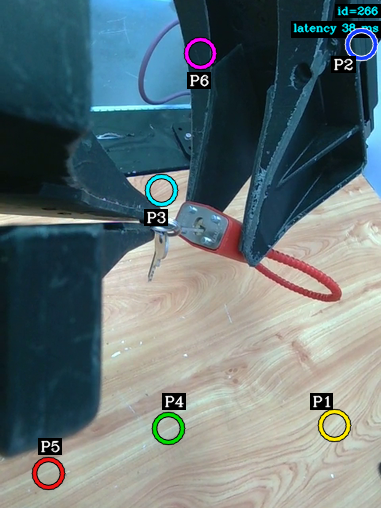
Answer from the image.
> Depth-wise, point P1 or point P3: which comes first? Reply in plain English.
Should be point P1.
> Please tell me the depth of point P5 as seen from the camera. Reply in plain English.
That's 27.6 cm.
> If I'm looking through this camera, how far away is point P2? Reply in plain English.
Looks like 13.2 cm.
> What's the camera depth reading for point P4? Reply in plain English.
Roughly 31.8 cm.
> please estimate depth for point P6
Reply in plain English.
Looks like 15.6 cm.
